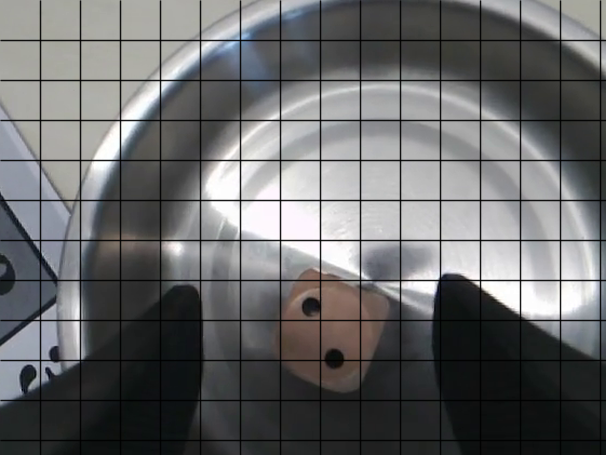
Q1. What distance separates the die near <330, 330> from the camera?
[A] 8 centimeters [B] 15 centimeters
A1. [B] 15 centimeters

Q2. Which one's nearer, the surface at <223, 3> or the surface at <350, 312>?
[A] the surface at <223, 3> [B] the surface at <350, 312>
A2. [B] the surface at <350, 312>

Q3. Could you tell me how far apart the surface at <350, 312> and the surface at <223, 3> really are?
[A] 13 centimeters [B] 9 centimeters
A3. [A] 13 centimeters

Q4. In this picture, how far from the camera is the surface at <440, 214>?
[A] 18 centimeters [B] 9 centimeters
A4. [A] 18 centimeters

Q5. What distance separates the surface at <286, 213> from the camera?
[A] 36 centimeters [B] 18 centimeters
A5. [B] 18 centimeters

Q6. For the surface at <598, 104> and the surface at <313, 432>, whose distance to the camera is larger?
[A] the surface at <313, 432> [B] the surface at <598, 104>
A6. [A] the surface at <313, 432>

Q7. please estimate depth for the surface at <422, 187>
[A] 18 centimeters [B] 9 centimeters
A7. [A] 18 centimeters

